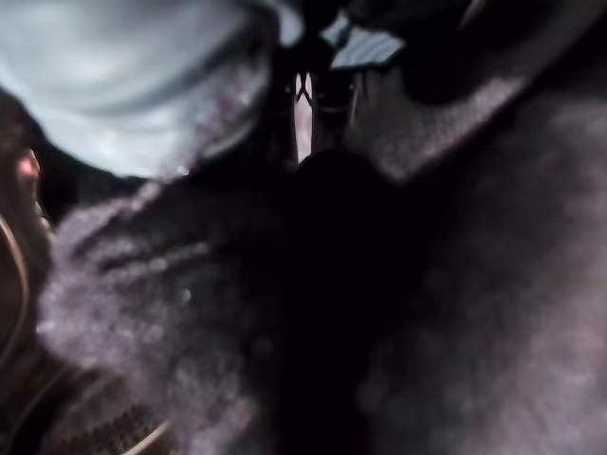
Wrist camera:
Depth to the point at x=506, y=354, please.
65 millimeters.
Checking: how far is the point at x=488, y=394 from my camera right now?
64 millimeters.
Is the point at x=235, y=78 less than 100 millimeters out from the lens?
Yes.
